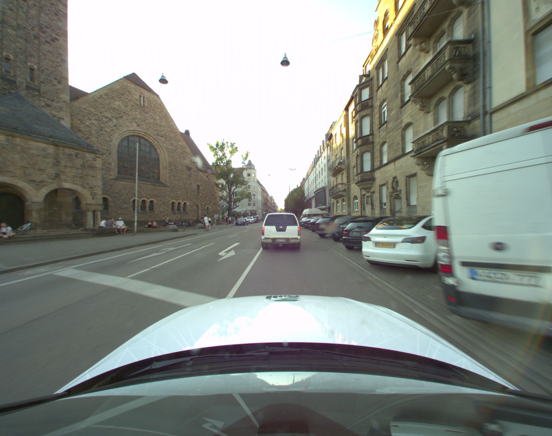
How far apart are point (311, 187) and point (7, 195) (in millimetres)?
61577

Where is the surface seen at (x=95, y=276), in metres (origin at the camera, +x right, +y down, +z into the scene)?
(-5.02, 1.60, 5.64)

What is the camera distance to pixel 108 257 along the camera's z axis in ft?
27.4

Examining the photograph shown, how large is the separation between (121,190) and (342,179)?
94.4 feet

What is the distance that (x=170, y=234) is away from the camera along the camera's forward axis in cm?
1784

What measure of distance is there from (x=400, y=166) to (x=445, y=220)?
15.2 meters

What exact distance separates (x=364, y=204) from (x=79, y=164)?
85.8 ft

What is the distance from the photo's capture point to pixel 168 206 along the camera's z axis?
29.9 metres

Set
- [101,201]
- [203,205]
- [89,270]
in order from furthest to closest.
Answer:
[203,205] → [101,201] → [89,270]

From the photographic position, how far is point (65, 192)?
18738 mm

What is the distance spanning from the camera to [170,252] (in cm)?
919

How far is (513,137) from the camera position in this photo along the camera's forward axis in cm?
224

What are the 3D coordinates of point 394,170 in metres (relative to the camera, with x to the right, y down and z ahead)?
(9.18, -3.67, 16.47)

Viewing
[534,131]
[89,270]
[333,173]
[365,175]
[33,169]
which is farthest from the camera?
[333,173]

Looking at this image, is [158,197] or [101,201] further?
[158,197]

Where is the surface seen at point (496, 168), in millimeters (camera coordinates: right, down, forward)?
(2452, -544, 2335)

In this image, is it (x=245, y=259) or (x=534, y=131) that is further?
(x=245, y=259)

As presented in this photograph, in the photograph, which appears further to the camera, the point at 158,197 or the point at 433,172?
the point at 158,197

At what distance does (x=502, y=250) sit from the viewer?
2.30m

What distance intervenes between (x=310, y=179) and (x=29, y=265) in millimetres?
68046

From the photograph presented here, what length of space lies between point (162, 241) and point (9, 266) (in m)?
7.50

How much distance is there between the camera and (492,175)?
7.83 ft

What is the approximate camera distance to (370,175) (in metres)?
20.4
